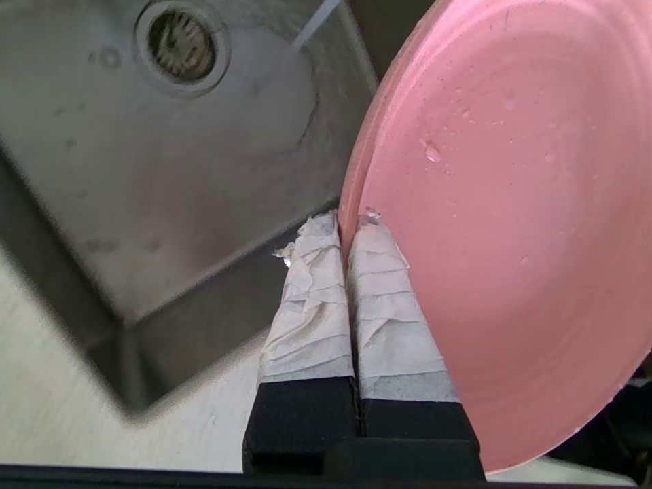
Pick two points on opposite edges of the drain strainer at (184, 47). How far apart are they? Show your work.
Actual size ≈ 11.3 cm
Endpoints: (136, 47), (227, 47)
Apparent size = 227 - 136 = 91 px
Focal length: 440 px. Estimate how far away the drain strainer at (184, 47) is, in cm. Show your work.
Distance = focal length * actual size / apparent size = 440 * 11.3 / 91 = 54.6 cm
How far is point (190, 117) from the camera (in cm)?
56.5
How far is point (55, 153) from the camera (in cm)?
51.0
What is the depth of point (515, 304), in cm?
19.9
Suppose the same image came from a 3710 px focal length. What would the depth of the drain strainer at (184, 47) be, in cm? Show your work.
Distance = focal length * actual size / apparent size = 3710 * 11.3 / 91 = 460.7 cm
